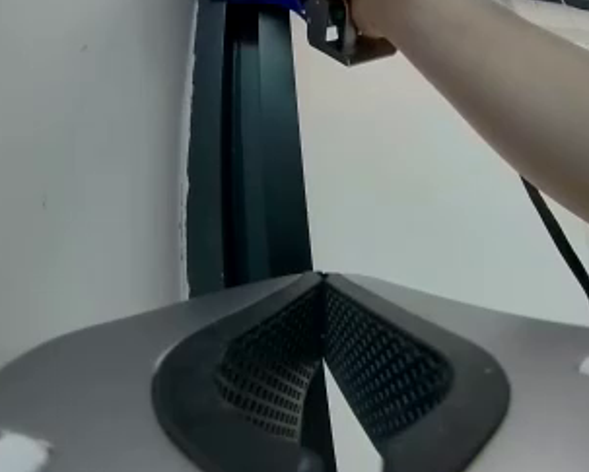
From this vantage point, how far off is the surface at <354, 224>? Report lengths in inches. around 12 in
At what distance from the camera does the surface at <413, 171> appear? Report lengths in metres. around 0.32 m
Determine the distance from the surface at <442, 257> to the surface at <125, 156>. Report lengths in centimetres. around 32 cm
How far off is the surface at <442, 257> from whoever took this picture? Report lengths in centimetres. around 32 cm
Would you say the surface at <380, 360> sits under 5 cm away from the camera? no
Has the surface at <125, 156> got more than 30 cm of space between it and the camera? no
